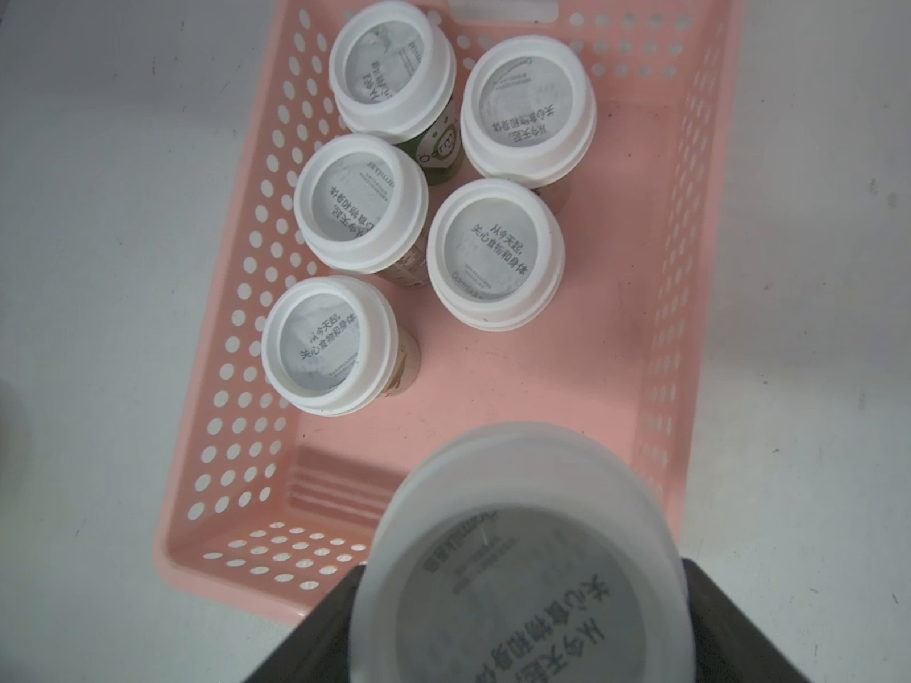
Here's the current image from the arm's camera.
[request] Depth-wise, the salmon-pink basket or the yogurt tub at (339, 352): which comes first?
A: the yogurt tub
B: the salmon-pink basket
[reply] A
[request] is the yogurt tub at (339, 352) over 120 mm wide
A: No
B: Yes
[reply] A
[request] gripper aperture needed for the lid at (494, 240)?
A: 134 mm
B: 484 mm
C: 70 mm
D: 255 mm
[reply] C
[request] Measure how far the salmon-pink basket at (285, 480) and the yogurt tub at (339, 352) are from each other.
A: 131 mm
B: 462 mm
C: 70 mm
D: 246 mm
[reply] A
